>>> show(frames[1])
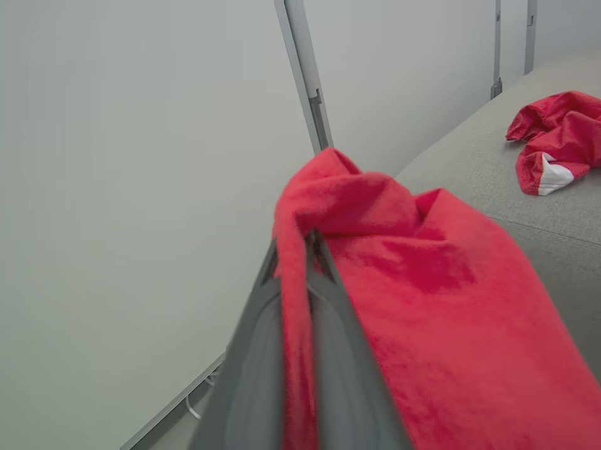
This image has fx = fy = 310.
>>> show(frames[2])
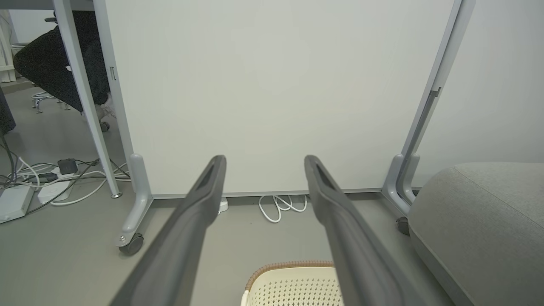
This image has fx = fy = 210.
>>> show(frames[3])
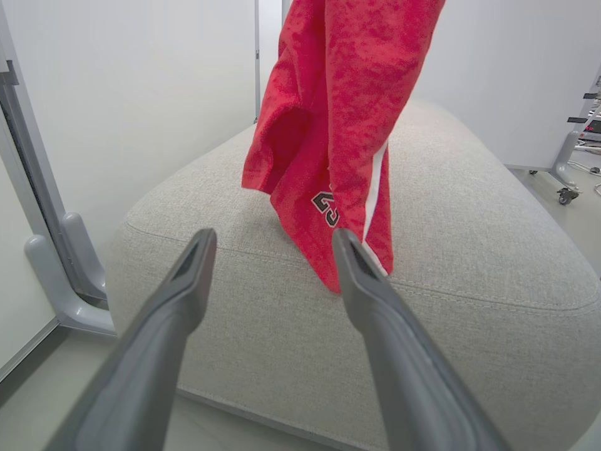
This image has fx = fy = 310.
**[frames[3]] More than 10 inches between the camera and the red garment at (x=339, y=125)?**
no

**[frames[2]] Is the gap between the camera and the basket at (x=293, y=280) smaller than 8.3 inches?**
no

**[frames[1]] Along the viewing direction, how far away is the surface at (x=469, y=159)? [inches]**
About 20.6 inches from the camera.

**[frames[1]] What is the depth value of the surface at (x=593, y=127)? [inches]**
Maybe 14.2 inches.

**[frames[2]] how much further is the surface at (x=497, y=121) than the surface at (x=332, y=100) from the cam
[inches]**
Roughly 4.7 inches farther from the camera.

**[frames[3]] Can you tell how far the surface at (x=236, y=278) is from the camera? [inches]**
11.9 inches, roughly.

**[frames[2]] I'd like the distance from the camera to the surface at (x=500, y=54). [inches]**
26.1 inches, roughly.

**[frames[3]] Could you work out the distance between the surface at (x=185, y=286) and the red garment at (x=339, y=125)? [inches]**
Approximately 5.2 inches.

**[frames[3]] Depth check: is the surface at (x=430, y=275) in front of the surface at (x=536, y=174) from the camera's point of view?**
yes

